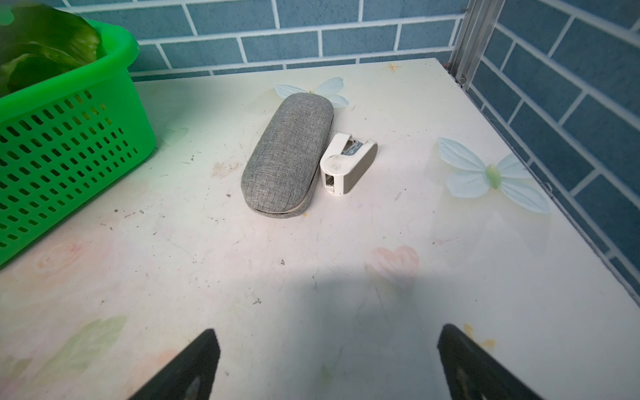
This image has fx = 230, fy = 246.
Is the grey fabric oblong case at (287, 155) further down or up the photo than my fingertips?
up
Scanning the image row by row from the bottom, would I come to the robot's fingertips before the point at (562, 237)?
yes
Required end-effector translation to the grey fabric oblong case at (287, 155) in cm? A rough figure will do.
3 cm left / 4 cm up / 13 cm forward
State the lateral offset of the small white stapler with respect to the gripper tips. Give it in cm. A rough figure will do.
2 cm right
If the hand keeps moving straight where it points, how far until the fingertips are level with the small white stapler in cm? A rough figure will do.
14 cm
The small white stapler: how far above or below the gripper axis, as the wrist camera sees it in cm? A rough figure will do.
3 cm up
